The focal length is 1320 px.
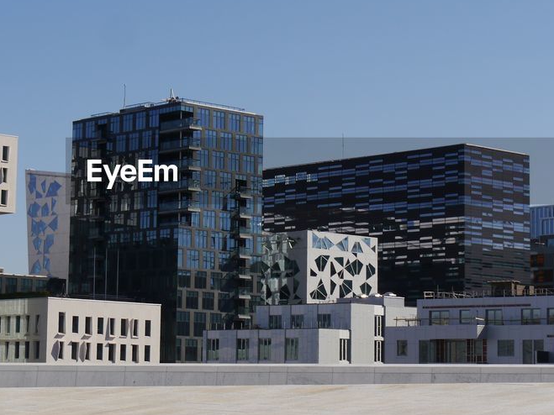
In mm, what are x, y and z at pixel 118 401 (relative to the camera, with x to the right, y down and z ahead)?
(-4301, 5296, 35993)

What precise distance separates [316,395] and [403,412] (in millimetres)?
5350

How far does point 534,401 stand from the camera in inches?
1345

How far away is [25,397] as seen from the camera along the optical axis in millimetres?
37516

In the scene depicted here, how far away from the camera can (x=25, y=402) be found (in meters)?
36.0

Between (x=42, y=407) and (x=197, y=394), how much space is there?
531 cm

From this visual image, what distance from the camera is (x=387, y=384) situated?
41.8 metres

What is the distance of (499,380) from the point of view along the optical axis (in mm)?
42404

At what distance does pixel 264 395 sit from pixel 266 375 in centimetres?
432

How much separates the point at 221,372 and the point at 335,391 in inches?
214

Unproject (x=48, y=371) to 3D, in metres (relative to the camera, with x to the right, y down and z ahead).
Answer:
(-7.21, 5.19, 41.61)

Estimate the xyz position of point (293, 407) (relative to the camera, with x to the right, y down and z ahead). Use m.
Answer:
(0.42, 5.13, 34.01)

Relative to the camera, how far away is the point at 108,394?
38.4 m

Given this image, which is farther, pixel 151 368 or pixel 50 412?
pixel 151 368

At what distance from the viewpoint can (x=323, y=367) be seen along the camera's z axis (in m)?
41.8

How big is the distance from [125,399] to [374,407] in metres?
7.26

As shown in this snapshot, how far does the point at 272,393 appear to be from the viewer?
3834 cm

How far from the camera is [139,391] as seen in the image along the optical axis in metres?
39.3

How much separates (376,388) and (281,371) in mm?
3676
